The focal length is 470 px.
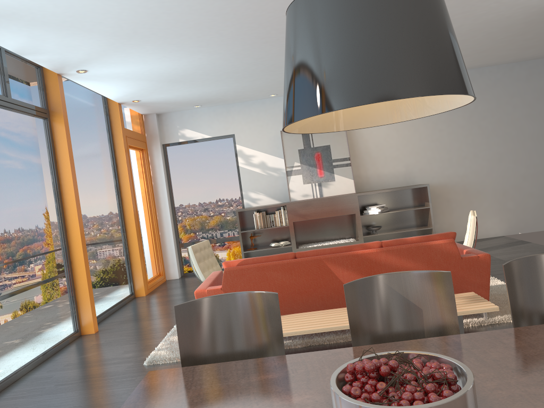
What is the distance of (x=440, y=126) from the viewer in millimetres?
8764

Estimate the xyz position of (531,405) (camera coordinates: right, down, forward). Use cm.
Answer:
(75, 59, 136)

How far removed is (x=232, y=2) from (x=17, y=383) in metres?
3.96

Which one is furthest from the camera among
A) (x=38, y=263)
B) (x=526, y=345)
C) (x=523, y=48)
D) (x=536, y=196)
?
(x=536, y=196)

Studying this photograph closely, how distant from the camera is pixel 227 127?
352 inches

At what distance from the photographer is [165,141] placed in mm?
9003

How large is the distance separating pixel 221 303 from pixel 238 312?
0.09 metres

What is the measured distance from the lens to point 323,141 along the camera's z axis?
8678mm

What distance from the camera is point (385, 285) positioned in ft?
7.20

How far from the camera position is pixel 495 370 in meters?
1.61

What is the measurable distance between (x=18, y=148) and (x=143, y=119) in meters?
3.98

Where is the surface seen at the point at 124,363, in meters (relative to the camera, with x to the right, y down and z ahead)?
(-1.38, 1.53, 4.41)

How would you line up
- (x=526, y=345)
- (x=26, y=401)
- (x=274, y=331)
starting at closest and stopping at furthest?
(x=526, y=345) → (x=274, y=331) → (x=26, y=401)

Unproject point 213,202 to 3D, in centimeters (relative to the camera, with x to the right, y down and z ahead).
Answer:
(-112, 4, 906)

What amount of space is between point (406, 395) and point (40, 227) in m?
4.82

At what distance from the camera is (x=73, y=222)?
223 inches

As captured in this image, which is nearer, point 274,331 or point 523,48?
point 274,331

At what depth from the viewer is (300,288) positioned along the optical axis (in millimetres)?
4128

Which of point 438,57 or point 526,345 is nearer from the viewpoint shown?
point 438,57

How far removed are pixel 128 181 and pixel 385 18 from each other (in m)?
6.92

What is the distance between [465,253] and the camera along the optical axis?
4330 millimetres

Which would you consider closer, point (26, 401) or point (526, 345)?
point (526, 345)

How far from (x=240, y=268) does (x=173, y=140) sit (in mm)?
5420
